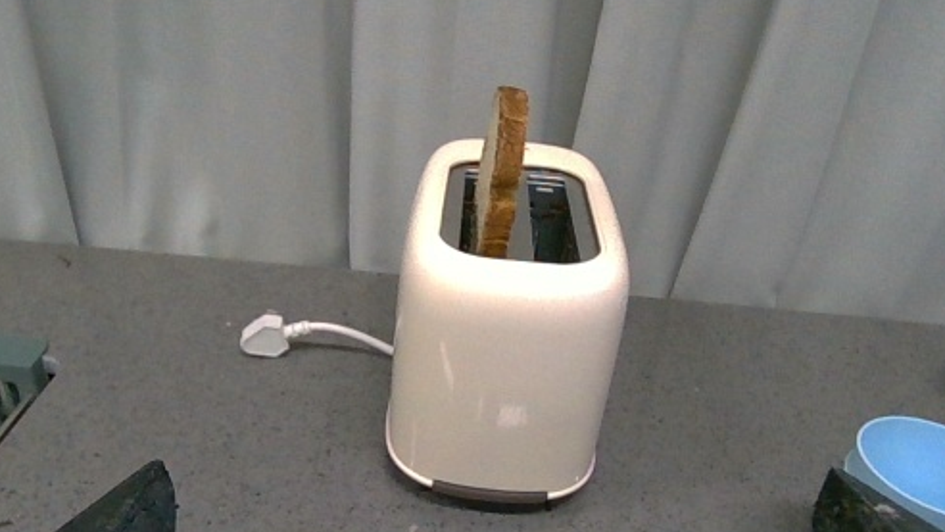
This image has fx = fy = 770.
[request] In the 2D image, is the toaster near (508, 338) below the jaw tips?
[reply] no
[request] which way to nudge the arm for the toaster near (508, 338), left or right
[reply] right
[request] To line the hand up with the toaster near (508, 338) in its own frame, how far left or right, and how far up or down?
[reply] right 3.8 centimeters and down 13.2 centimeters
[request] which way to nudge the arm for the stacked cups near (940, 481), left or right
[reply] right
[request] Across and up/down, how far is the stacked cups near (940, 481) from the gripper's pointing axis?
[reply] right 28.5 centimeters and down 21.2 centimeters
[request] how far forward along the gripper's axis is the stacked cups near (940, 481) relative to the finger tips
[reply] roughly 25.5 centimeters
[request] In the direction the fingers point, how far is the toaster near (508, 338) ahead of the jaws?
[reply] roughly 27.7 centimeters
